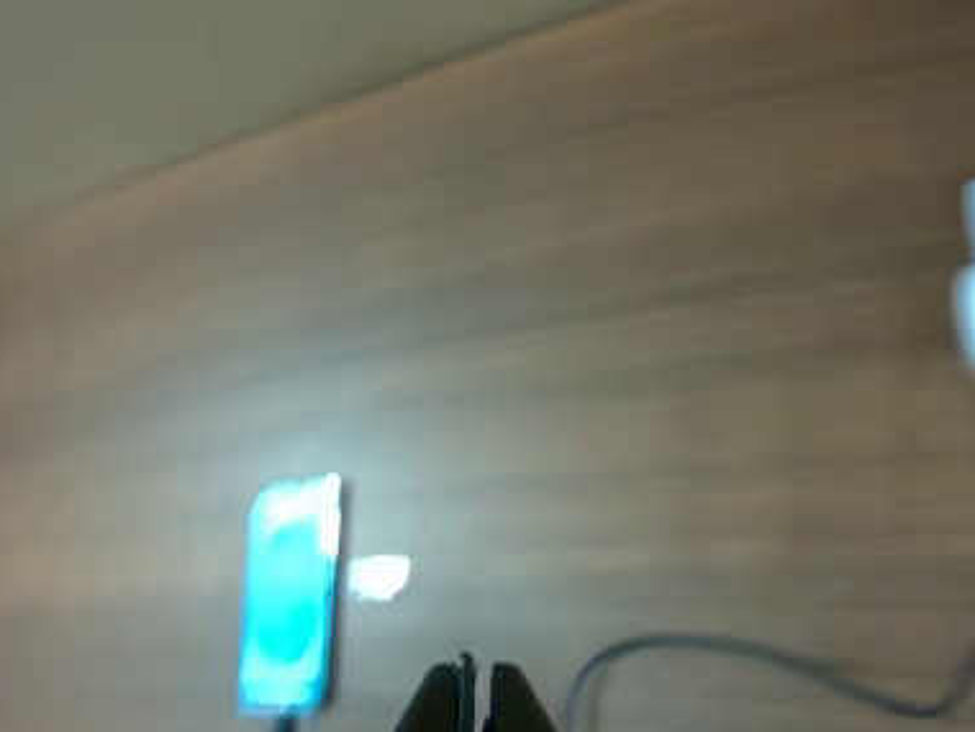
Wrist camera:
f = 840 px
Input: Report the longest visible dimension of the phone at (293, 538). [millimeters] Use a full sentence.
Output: Based on the photo, the length of the phone at (293, 538) is estimated at 150 millimeters.
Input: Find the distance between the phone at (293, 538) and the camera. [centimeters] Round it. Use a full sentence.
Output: The camera is separated from the phone at (293, 538) by 56 centimeters.
